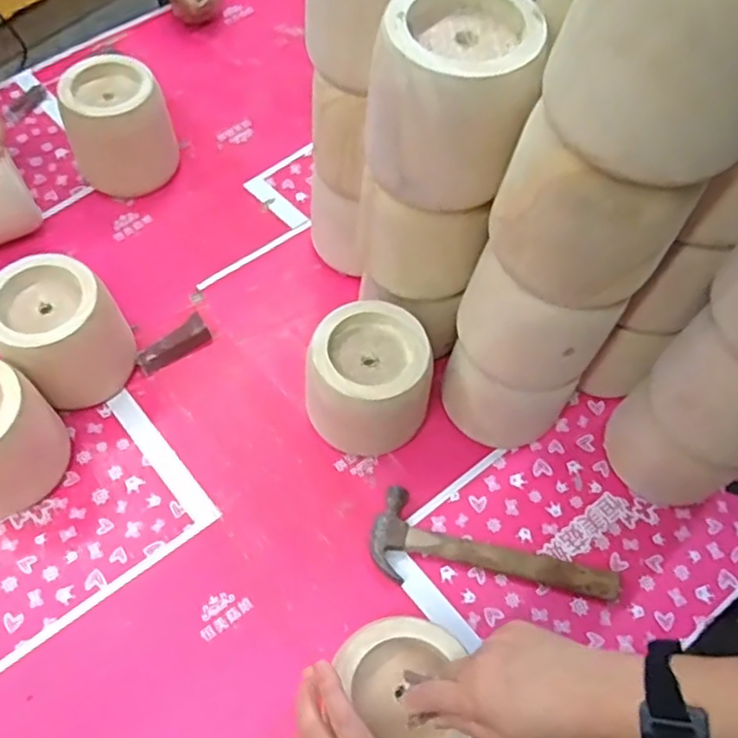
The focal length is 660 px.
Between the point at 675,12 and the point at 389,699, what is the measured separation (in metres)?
0.50

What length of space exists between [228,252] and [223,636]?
0.51 meters

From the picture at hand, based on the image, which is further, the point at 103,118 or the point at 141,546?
the point at 103,118

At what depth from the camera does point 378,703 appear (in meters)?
0.53

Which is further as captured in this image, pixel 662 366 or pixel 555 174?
pixel 662 366

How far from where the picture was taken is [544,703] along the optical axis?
0.40 m

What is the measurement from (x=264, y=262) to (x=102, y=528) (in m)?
0.40

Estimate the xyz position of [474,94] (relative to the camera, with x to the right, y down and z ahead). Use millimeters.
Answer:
(74, -193, 501)

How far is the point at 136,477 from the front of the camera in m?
0.73

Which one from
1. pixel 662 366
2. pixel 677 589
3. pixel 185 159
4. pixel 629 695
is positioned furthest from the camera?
pixel 185 159

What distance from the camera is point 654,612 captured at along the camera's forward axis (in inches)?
27.08

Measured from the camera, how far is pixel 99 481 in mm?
728

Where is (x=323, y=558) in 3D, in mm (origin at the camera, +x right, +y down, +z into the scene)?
(-50, 206, 697)

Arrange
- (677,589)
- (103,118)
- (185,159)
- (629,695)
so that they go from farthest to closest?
(185,159) → (103,118) → (677,589) → (629,695)

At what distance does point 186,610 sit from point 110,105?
0.63 m

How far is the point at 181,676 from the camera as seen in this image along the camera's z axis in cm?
61.6

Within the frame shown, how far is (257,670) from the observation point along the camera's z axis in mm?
626

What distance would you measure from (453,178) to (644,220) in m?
0.16

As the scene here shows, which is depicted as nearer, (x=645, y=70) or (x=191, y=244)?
(x=645, y=70)

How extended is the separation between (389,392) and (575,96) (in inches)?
12.54

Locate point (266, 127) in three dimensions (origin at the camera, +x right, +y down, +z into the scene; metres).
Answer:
(-0.158, -0.361, 1.046)

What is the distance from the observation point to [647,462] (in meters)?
0.70

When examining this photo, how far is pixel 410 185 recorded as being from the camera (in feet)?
1.92
